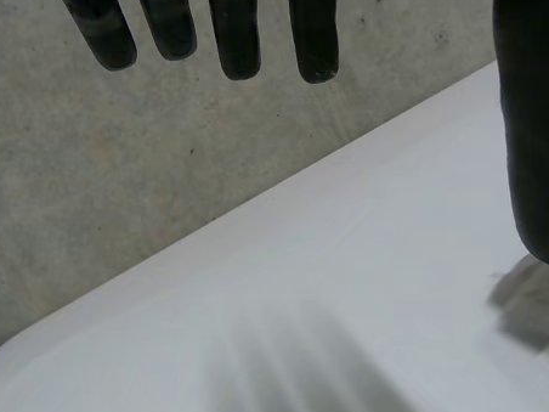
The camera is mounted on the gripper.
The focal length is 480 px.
Please determine how far apart the spot at (205, 30) and the spot at (340, 257) are.
(A) 236 mm
(B) 386 mm
(C) 88 mm
(D) 144 mm
B

how about the spot at (171, 109), is it farther than 300 mm from the camera
(A) No
(B) Yes
B

Find the distance between the spot at (493, 105) and the spot at (153, 144).
(A) 444 mm
(B) 271 mm
A

Compared with the spot at (153, 144), is the spot at (340, 257) farther from the camera?
(A) No
(B) Yes
A

please estimate depth for the spot at (493, 105)
(A) 571 mm
(B) 337 mm
A

